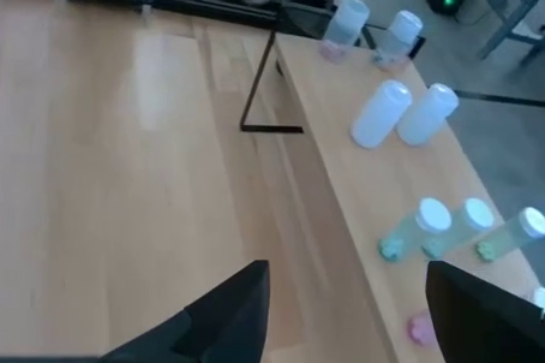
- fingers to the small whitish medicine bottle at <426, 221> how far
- Approximately 7.1 in.
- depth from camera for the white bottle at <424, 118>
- Somewhere near 15.3 in.
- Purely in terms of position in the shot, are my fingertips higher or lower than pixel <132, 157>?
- The fingertips are lower in the shot.
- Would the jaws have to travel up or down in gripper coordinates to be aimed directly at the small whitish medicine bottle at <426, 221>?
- Move the gripper down.
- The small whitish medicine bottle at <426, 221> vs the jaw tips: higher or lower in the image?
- In the image, the small whitish medicine bottle at <426, 221> appears higher than the jaw tips.
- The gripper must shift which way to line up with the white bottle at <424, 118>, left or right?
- My answer: right.
